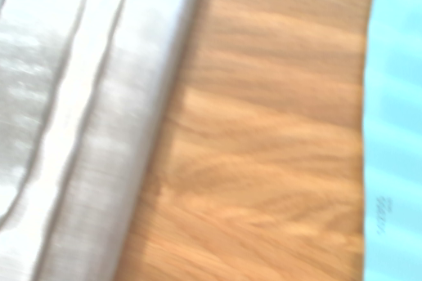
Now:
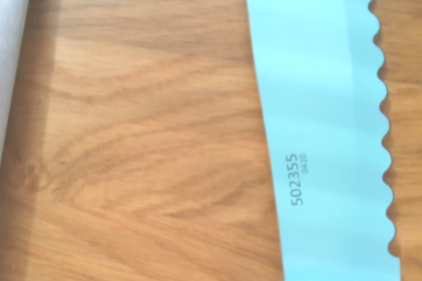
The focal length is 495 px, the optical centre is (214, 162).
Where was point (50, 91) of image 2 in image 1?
[177, 125]
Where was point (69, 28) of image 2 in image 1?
[197, 83]
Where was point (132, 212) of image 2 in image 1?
[224, 219]
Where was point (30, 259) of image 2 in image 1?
[149, 243]
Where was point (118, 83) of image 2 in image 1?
[226, 125]
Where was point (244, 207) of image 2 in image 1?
[306, 226]
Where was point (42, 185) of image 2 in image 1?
[163, 191]
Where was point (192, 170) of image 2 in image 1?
[271, 194]
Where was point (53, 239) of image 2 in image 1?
[167, 231]
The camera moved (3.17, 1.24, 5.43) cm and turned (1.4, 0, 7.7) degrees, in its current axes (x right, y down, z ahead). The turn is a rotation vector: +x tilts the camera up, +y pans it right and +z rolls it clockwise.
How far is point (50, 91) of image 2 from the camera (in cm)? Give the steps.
Same point in image 1: (177, 125)
Lens distortion: small
Corrected for the turn = (177, 125) rotated by (-1.4, 0, -7.7) degrees = (173, 142)
Parallax in x = 173 - 50 = 123 px
Pixels from centre = 173 - 214 = -41 px
Depth = (focal length · move right - pixels from centre · move ahead) / parallax = (495 · 3.17 - (-41) · 5.43) / 123 = (1569.15 - (-222.63)) / 123 = 1791.78 / 123 = 14.6 cm
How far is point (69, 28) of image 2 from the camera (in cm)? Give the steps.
Same point in image 1: (197, 83)
Lens distortion: small
Corrected for the turn = (197, 83) rotated by (-1.4, 0, -7.7) degrees = (187, 98)
Parallax in x = 187 - 69 = 118 px
Pixels from centre = 187 - 214 = -27 px
Depth = (focal length · move right - pixels from centre · move ahead) / parallax = (495 · 3.17 - (-27) · 5.43) / 118 = (1569.15 - (-146.61)) / 118 = 1715.76 / 118 = 14.5 cm
